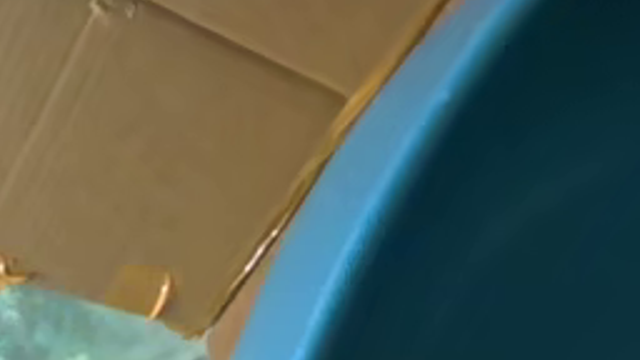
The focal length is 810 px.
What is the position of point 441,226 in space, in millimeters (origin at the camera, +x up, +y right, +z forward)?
(-6, 15, 108)

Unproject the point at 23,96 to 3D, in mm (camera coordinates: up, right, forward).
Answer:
(49, -170, 453)

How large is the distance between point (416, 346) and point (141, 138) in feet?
1.319

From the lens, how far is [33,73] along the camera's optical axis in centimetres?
44.8

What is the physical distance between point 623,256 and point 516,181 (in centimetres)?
2.9

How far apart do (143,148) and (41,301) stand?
14.3cm

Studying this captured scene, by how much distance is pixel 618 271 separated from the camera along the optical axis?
131 mm

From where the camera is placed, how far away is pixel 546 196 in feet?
0.388

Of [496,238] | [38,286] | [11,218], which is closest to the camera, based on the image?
[496,238]

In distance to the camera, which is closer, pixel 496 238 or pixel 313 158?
pixel 496 238

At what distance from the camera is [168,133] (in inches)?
19.53

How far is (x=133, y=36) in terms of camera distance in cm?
45.5

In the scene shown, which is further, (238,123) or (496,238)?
(238,123)

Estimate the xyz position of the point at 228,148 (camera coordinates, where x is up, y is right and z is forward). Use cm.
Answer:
(1.9, -5.9, 51.6)

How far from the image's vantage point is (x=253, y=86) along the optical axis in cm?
49.6

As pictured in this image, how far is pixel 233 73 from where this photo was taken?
488 millimetres

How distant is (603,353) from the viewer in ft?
0.436

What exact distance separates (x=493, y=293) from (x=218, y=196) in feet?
1.398

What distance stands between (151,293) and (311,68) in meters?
0.195

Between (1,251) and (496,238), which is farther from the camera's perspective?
(1,251)

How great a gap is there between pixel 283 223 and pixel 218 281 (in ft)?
0.218

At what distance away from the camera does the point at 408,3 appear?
497 millimetres

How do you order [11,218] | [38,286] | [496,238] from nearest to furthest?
[496,238] < [11,218] < [38,286]
